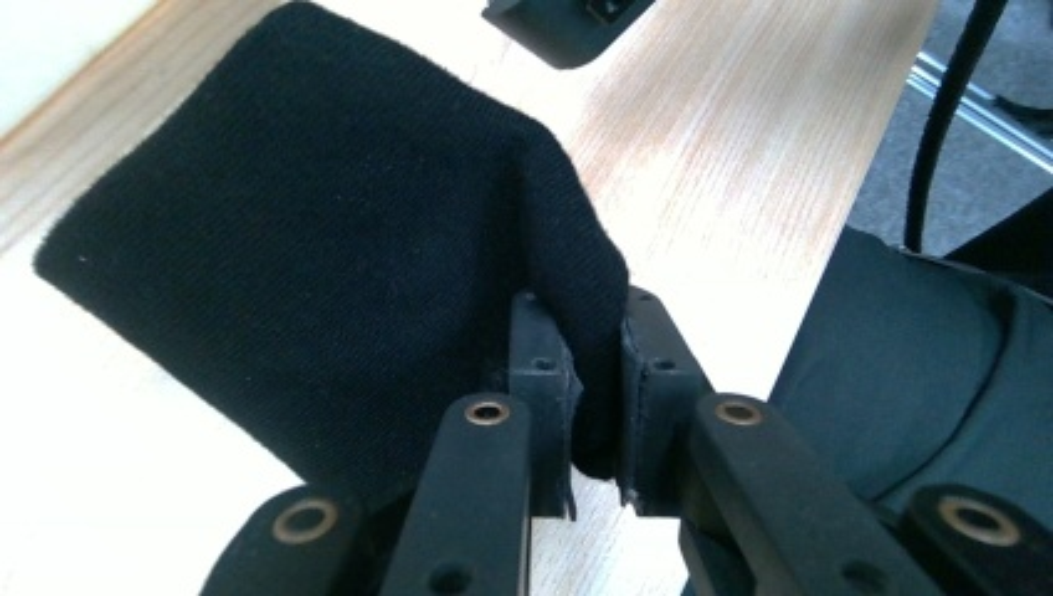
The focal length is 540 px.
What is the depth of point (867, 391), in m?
0.202
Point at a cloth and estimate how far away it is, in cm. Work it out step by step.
Pixel: (286, 316)
Edges: (261, 442), (515, 114)
Apparent size = √((515 − 261)² + (442 − 114)²) = 415 px
Physical size ≈ 6.4 cm
Distance from the camera = focal length × physical size / apparent size = 540 × 6.4 / 415 = 8.3 cm
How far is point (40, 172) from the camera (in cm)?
13.6
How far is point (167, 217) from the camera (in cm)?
6.9
